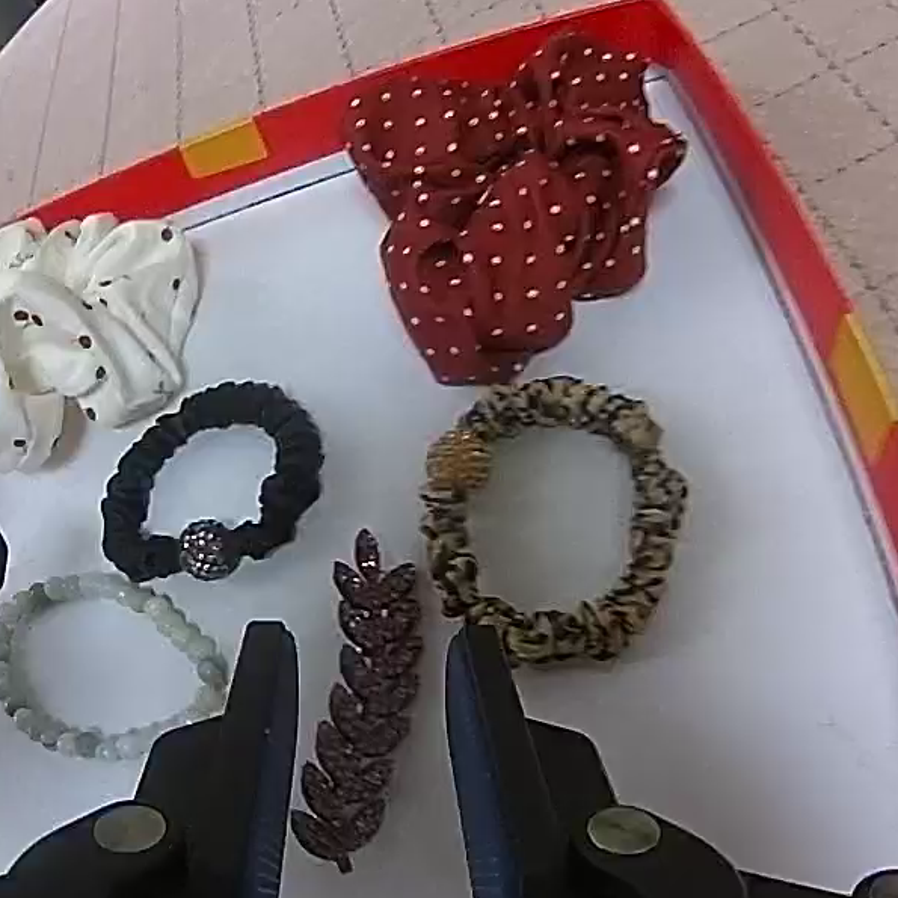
How much is the width of the black scrunchie at (x=207, y=551) (centimeters)?
Answer: Probably around 5.9 cm.
Which is closer: the red-rimmed white tray at (x=811, y=707), the black scrunchie at (x=207, y=551)?
Answer: Closer: the red-rimmed white tray
